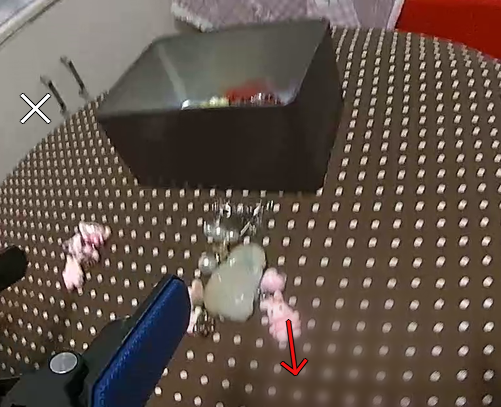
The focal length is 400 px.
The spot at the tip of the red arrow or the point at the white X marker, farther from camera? The point at the white X marker
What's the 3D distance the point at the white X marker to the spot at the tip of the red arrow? 82 centimeters
